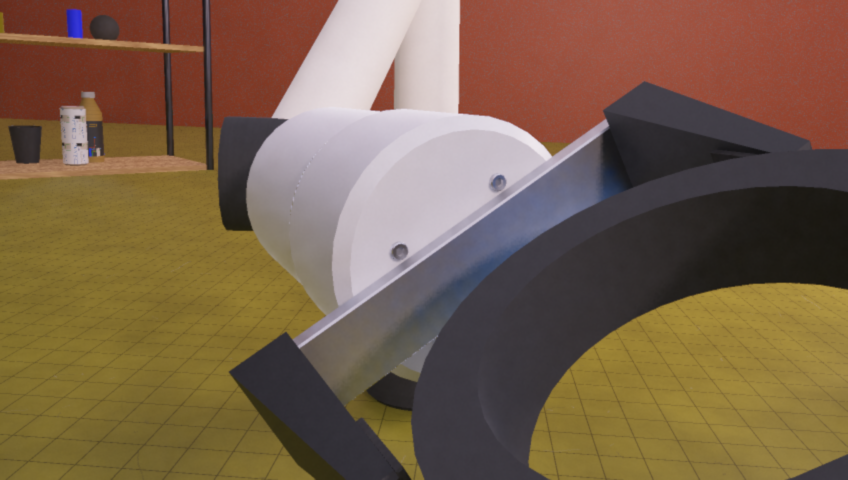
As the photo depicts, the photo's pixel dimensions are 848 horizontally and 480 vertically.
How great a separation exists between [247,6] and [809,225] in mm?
3347

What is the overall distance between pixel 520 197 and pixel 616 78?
10.303 ft

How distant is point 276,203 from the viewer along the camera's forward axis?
250 mm

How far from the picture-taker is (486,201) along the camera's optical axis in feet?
0.655

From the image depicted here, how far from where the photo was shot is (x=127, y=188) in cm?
144.0

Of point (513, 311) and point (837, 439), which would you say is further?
point (837, 439)

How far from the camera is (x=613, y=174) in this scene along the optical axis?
20.9 centimetres

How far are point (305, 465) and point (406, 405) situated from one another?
13.14 inches

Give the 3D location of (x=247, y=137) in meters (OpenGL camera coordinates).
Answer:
(-0.085, 0.050, -0.349)

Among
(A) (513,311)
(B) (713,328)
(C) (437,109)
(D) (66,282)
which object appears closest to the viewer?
(A) (513,311)

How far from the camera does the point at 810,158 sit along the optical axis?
0.464 feet

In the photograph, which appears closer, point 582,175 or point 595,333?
point 595,333

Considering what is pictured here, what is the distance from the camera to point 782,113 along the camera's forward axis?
312.8 cm

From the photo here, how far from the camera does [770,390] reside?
562 mm

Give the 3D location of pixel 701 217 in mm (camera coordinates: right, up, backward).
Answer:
(58, 5, -151)

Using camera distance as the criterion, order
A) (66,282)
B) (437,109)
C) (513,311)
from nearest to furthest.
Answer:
1. (513,311)
2. (437,109)
3. (66,282)

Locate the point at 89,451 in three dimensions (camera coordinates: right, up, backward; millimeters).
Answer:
(-200, -127, -432)

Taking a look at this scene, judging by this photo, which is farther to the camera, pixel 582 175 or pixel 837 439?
pixel 837 439

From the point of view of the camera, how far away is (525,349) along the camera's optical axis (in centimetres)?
15.1

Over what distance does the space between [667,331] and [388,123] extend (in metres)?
0.557

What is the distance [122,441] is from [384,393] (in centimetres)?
17.0

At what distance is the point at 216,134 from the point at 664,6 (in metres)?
1.955

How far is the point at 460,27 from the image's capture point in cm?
315.5
